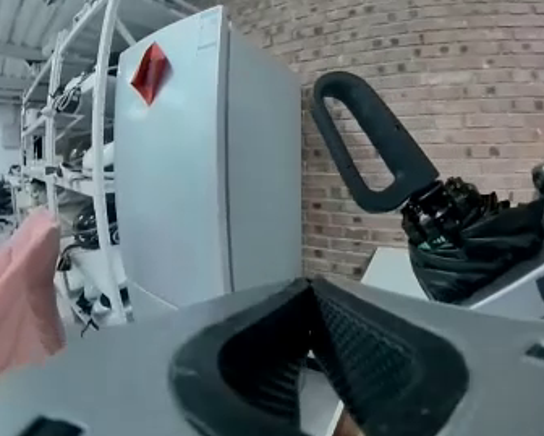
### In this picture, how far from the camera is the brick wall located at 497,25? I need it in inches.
Roughly 20.5 inches.

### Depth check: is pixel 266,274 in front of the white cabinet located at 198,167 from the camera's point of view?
No.

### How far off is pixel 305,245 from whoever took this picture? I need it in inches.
It's 47.3 inches away.

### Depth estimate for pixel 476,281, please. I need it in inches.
Close to 4.9 inches.

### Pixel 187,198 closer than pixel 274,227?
Yes.

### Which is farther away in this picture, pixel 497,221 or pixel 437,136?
The more distant is pixel 437,136.

